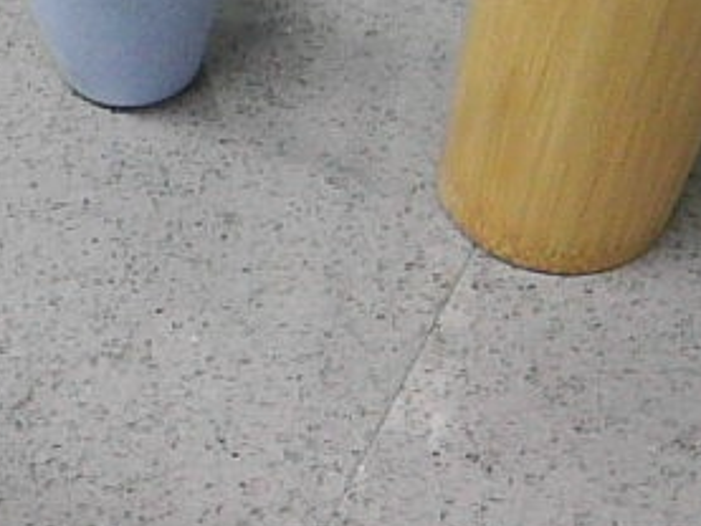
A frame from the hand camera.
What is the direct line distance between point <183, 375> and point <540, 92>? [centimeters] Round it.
approximately 14 cm

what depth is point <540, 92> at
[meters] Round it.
approximately 0.36 m

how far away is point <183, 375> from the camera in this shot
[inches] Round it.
approximately 15 in

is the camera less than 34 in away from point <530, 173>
yes

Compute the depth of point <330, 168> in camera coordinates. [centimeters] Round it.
approximately 44 cm

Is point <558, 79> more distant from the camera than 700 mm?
no

